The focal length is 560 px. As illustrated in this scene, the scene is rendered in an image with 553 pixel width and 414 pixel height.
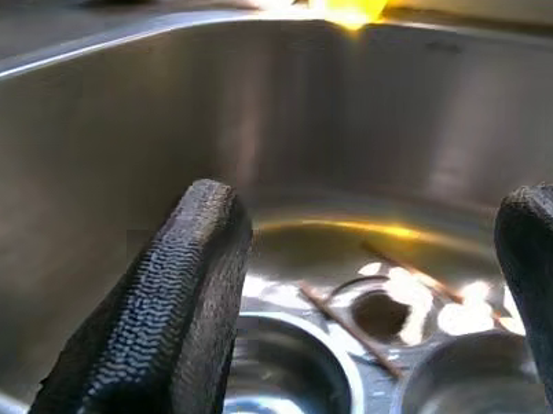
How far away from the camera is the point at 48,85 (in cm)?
35.7

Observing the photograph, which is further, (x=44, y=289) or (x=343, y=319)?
(x=343, y=319)

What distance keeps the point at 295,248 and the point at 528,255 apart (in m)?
0.45

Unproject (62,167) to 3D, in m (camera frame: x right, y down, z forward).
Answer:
(-0.139, -0.027, 0.377)

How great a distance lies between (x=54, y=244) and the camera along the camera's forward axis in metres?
0.38

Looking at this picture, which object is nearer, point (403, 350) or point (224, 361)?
point (224, 361)

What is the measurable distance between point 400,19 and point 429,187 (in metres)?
0.17

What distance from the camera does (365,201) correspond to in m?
0.56

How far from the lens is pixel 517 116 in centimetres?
47.3

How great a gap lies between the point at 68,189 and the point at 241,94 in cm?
18.7

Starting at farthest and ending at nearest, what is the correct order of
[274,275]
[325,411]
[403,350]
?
[274,275] → [403,350] → [325,411]

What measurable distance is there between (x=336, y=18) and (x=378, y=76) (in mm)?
67

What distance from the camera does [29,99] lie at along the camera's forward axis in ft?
1.13

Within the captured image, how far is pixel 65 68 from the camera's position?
0.36 m

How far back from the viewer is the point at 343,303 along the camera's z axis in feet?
1.56

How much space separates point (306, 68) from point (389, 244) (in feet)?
0.61

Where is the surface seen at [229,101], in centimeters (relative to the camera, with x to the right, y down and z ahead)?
(-4.2, -9.6, 50.4)

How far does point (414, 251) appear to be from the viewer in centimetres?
52.8

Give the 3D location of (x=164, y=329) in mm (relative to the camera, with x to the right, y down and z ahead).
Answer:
(-12, 13, 64)

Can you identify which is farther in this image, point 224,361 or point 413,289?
point 413,289

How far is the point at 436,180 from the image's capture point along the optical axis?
1.760 ft

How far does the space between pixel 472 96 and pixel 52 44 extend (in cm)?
34.8

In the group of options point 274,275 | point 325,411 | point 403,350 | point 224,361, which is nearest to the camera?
point 224,361
